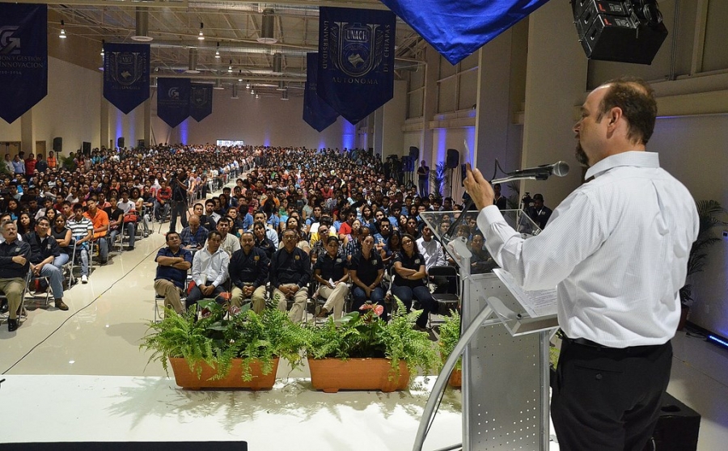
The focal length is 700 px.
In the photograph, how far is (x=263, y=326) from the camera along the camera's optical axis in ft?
17.6

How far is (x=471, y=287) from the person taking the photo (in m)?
3.05

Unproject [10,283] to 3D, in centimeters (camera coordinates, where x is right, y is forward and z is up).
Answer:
(-431, 848, -70)

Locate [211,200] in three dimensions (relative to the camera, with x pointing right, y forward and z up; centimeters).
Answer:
(-318, 1452, 53)

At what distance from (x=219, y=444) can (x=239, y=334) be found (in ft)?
8.19

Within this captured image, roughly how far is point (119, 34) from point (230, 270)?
2834cm

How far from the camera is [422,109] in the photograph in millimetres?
29875

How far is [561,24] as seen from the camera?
46.7 feet

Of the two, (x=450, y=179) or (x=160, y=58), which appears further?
(x=160, y=58)

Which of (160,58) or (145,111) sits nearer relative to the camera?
(160,58)

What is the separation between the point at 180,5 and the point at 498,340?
32.4ft

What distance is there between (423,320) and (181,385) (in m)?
4.17

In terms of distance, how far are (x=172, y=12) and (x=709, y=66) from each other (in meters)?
21.0

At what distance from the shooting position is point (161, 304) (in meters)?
9.86

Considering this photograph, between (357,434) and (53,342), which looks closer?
(357,434)

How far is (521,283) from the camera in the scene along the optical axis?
2125 millimetres

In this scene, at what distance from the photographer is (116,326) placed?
344 inches

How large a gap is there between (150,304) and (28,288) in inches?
64.9

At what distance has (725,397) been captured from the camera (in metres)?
6.60

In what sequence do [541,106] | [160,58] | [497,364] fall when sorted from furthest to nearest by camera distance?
[160,58] > [541,106] > [497,364]

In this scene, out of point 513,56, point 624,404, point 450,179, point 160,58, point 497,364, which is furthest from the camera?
point 160,58

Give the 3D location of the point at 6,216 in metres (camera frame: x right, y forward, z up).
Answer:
(-4.46, 8.70, 0.12)

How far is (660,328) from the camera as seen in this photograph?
208 cm
